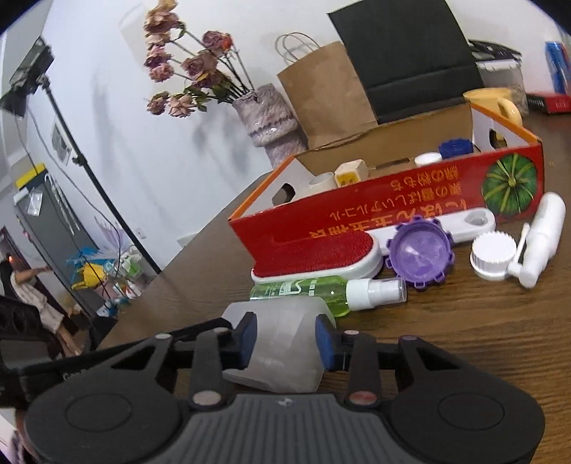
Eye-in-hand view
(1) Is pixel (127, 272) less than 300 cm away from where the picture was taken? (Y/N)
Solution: Y
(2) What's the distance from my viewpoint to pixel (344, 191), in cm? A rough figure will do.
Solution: 22 cm
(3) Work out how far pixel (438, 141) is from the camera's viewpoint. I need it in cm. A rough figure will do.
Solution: 34 cm
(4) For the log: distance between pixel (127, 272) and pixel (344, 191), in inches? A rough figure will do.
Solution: 70 in
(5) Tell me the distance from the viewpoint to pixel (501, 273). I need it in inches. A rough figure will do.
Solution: 6 in
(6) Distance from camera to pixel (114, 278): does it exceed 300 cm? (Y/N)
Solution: N
